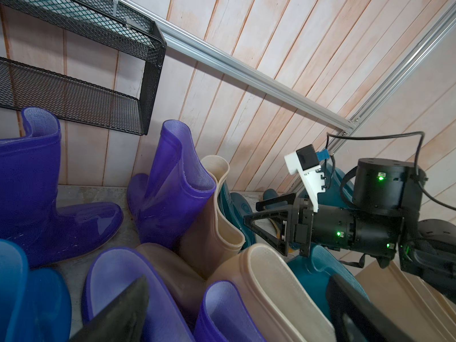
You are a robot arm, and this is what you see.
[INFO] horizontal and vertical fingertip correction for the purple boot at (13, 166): 0.228 meters to the left, 0.008 meters up
